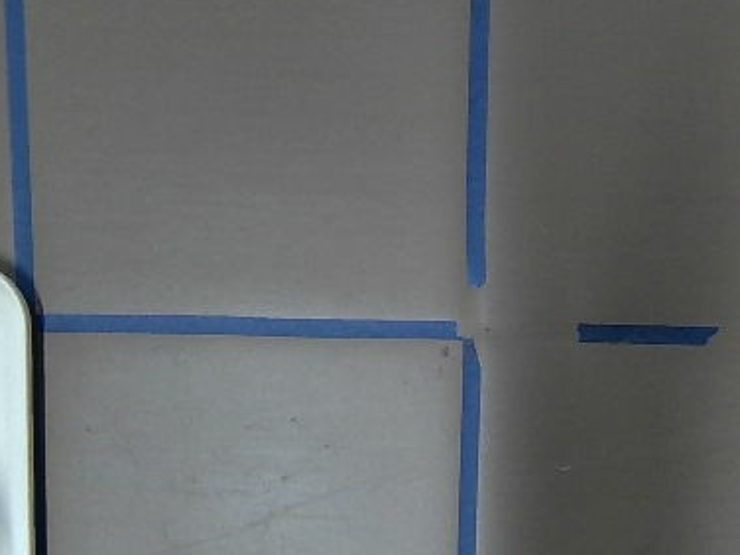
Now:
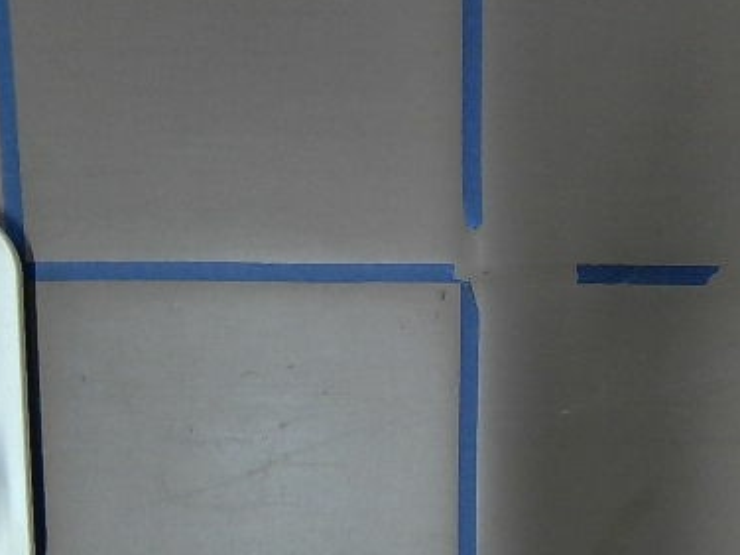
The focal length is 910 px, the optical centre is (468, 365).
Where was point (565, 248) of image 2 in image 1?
[566, 308]
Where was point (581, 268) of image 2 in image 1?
[582, 328]
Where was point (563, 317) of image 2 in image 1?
[564, 375]
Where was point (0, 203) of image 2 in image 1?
[12, 256]
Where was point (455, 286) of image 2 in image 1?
[458, 343]
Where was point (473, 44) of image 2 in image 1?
[478, 108]
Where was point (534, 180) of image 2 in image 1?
[536, 240]
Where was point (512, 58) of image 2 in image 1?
[516, 122]
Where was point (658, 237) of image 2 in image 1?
[658, 297]
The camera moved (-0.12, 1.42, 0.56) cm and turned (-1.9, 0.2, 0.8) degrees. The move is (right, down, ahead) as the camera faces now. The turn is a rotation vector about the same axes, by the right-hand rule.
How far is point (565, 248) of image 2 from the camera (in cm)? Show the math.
Same point in image 1: (566, 308)
Lens distortion: small
With the camera's turn undone = (566, 308) rotated by (1.9, -0.2, -0.8) degrees = (562, 276)
Parallax in y = 276 − 248 = 28 px
Pixels from centre = 276 − 365 = -89 px
Depth = (focal length × move down − pixels from centre × move ahead) / parallax = (910 × 1.42 − (-89) × 0.56) / 28 = (1292.2 − (-49.84)) / 28 = 1342.04 / 28 = 47.9 cm
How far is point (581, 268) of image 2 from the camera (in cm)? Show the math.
Same point in image 1: (582, 328)
Lens distortion: small
With the camera's turn undone = (582, 328) rotated by (1.9, -0.2, -0.8) degrees = (578, 296)
Parallax in y = 296 − 268 = 28 px
Pixels from centre = 296 − 365 = -69 px
Depth = (focal length × move down − pixels from centre × move ahead) / parallax = (910 × 1.42 − (-69) × 0.56) / 28 = (1292.2 − (-38.64)) / 28 = 1330.84 / 28 = 47.5 cm
